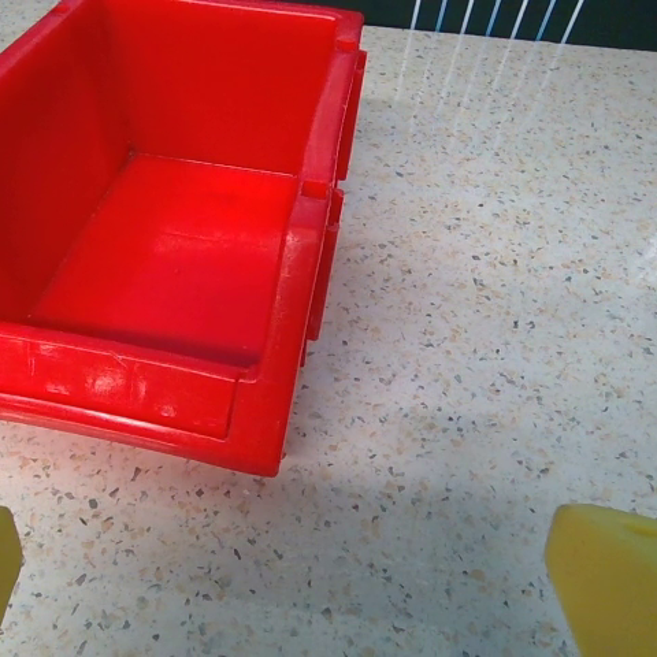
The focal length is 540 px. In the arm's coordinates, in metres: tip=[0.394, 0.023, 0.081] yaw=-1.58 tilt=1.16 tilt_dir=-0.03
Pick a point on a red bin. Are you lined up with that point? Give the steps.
Red bin: pixel (108, 222)
Where the gripper would land if lowered straight down: (266, 625)
Error right in the image ≈ -0.073 m
Error up in the image ≈ 0.161 m
Image right, in the arm's axes = (cos(yaw), sin(yaw)) = (cos(-1.58), sin(-1.58)) = (-0.009, -1.000)
Image up, in the arm's axes = (-sin(yaw), cos(yaw)) = (1.000, -0.009)
Move = error right × image right + error up × image up = -0.073 × (-0.009, -1.000) + 0.161 × (1.000, -0.009) = (0.162, 0.072) m
Goal = tip + move = (0.394, 0.023) + (0.162, 0.072) = (0.556, 0.095) m
Length of the move = √(0.162² + 0.072²) = 0.177 m
Lined up (within 0.02 m)? 0.177 ≥ 0.02, so no
